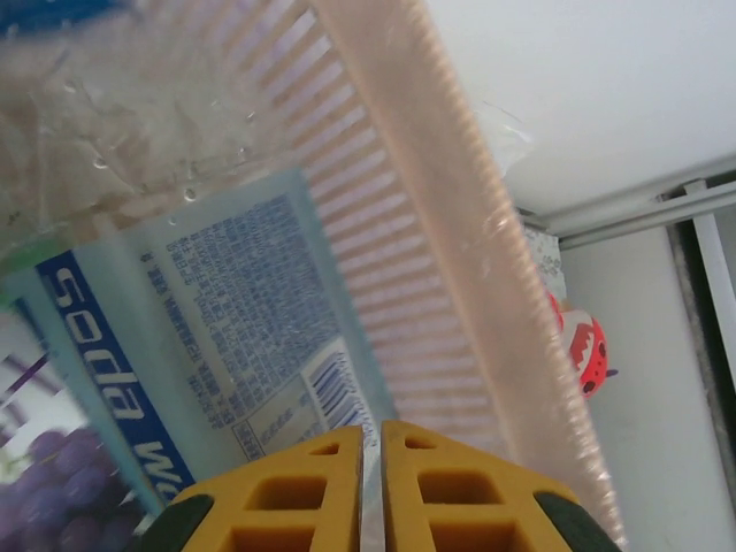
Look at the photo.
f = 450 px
In this image, which is closer: the spot at pixel (493,146) or the spot at pixel (682,298)?
That would be the spot at pixel (493,146).
Give me the depth of the spot at pixel (665,429).
Looks like 76.8 centimeters.
So how much further back is the spot at pixel (553,124) than the spot at pixel (657,64), then?
Estimated 9.5 centimeters.
What is the direct line distance between the spot at pixel (660,92) and the spot at pixel (682,298)?
Roughly 42.3 centimeters in a straight line.
Based on this photo, what's the distance between the spot at pixel (493,146) and the spot at pixel (553,124)?
Roughly 7.2 centimeters in a straight line.
Work out how far the spot at pixel (660,92) is from the camera's viewpoint.
Close to 48.9 centimeters.
Where along the depth axis is the spot at pixel (608,104), counting from the camera?
Roughly 50.3 centimeters.
